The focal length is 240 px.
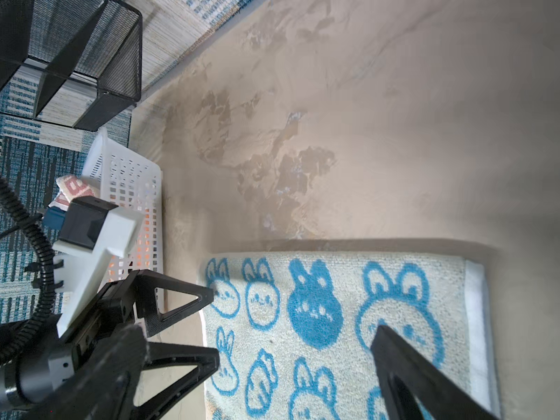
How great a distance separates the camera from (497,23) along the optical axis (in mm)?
142

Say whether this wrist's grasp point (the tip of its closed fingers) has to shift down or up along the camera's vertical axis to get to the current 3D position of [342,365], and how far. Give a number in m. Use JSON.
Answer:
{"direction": "down", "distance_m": 0.061}

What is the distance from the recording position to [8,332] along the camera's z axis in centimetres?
16.3

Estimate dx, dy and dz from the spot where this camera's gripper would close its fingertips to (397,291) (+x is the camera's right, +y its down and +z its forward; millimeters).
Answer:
(86, 1, 70)

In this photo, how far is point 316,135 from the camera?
0.21 metres

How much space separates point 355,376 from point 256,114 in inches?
9.82

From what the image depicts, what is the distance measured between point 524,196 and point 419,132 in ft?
0.20

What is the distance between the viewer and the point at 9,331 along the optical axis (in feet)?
0.54

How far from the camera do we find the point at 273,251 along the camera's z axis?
23.8cm

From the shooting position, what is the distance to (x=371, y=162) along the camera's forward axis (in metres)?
0.18

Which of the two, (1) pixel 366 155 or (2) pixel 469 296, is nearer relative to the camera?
(2) pixel 469 296

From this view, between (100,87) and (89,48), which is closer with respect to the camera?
(89,48)

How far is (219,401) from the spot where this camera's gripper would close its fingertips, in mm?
253

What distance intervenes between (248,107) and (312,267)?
7.50 inches

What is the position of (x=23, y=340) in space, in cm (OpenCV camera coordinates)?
(-18.8, 8.9, 15.7)

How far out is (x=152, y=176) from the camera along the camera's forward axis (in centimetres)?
41.4

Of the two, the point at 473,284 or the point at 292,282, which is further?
the point at 292,282

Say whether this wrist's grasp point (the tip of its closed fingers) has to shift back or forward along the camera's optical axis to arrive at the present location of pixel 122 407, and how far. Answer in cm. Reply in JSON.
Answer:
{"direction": "back", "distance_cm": 1.7}

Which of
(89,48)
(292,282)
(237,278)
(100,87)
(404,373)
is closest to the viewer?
(404,373)

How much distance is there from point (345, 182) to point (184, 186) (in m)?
0.28

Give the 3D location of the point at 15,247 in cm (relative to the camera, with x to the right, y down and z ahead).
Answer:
(-63.8, 8.4, 51.3)

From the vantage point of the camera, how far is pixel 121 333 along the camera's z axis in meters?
0.08

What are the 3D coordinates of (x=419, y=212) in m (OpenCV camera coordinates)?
(0.088, 0.001, 0.160)

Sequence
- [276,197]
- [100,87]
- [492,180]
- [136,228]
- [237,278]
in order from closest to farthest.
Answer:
[492,180] → [136,228] → [276,197] → [237,278] → [100,87]

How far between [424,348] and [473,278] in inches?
1.92

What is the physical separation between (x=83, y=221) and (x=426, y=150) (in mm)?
241

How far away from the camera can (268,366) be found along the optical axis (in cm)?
23.3
